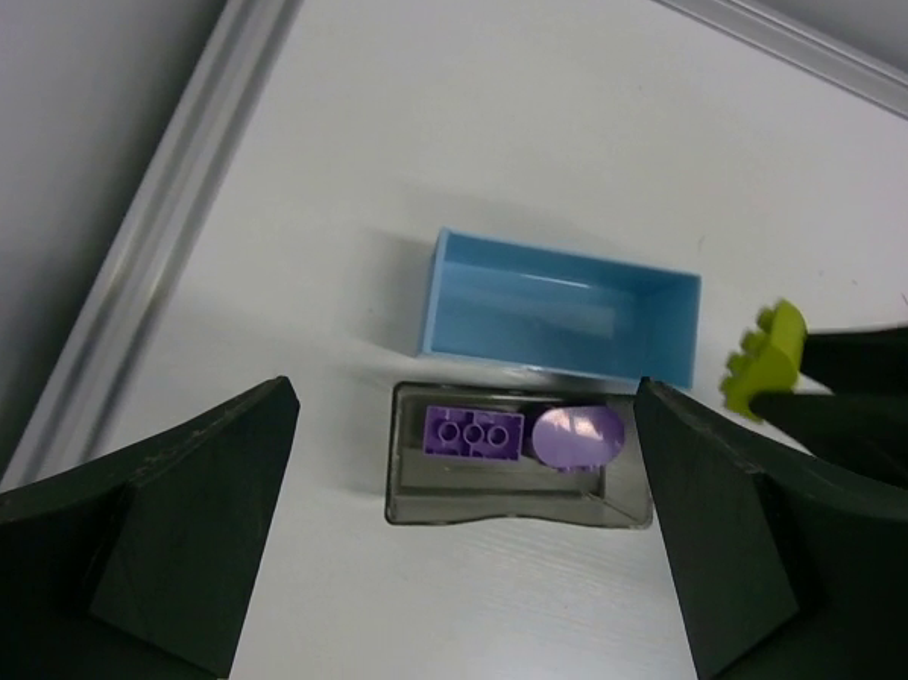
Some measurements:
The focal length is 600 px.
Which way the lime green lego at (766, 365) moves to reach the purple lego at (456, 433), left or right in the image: left.
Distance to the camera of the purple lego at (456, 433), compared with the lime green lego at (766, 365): farther.
